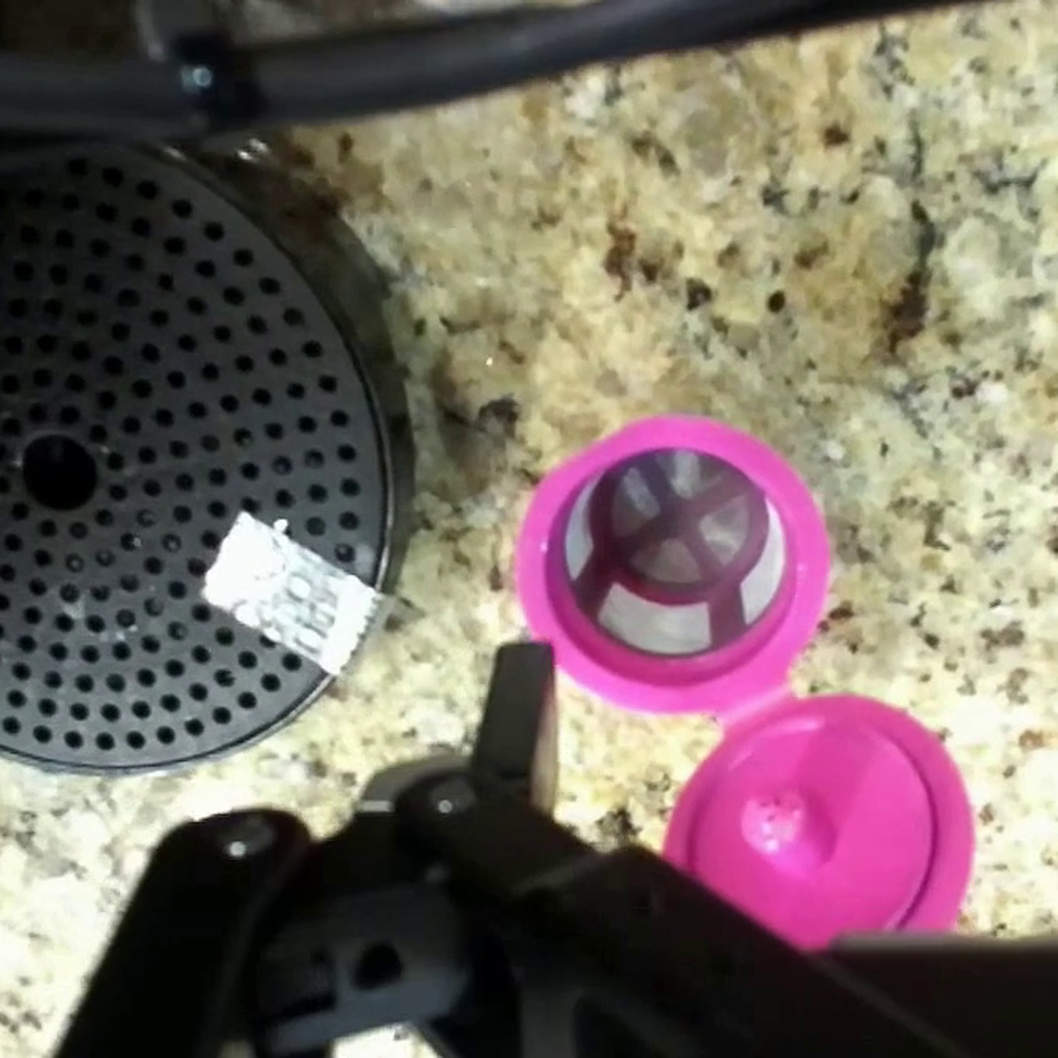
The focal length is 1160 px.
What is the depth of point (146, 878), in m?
0.103
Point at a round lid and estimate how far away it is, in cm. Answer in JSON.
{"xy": [824, 825], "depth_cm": 17.5}
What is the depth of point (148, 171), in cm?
19.0
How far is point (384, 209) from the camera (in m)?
0.222
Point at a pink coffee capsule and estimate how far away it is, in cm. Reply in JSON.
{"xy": [670, 572], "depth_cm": 23.1}
